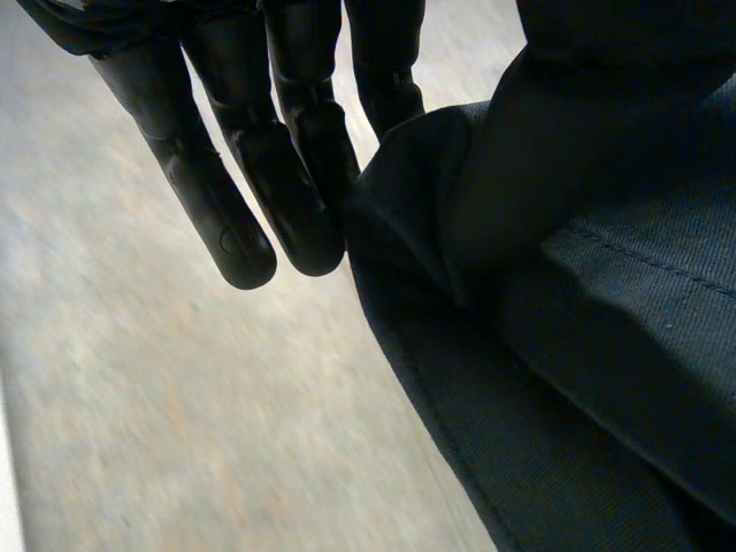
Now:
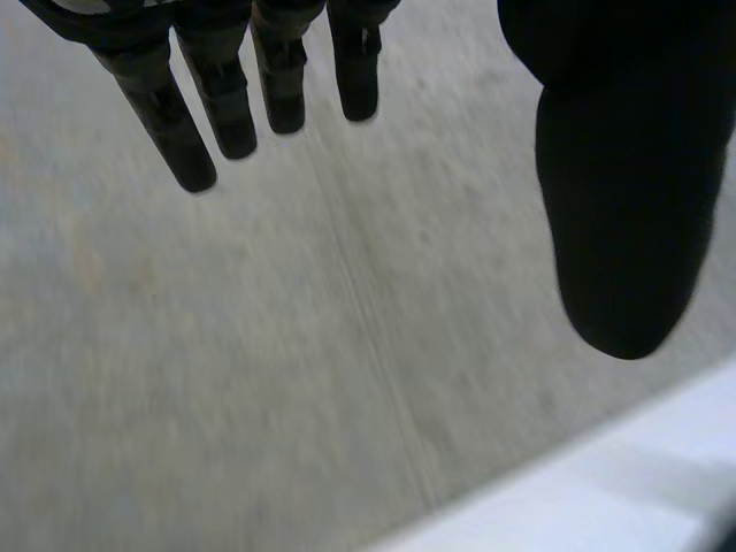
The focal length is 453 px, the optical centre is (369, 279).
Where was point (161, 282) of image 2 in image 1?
[288, 509]
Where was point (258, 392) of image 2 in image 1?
out of view
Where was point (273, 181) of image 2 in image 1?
[366, 408]
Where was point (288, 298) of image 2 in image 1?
[388, 511]
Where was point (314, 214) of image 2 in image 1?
[402, 432]
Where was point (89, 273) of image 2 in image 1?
[234, 508]
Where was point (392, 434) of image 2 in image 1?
out of view
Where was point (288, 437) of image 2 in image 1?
out of view
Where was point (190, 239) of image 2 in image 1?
[307, 469]
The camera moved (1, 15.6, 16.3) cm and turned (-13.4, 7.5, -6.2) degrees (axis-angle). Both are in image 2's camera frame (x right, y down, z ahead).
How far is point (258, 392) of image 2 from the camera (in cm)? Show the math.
Match in image 1: out of view, so can't triangulate
Depth ≈ 54.7 cm
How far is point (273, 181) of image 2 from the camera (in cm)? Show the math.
Match in image 1: (366, 408)
Lens distortion: small
Corrected for the turn = (366, 408) rotated by (13.4, -7.5, 6.2) degrees = (299, 295)
Parallax in y = 295 − 181 = 114 px
Pixels from centre = 295 − 279 = 16 px
Depth = (focal length × move down − pixels from centre × move ahead) ÷ parallax = (453 × 15.6 − 16 × 16.3) ÷ 114 = (7066.8 − 260.8) ÷ 114 = 6806 ÷ 114 = 59.7 cm
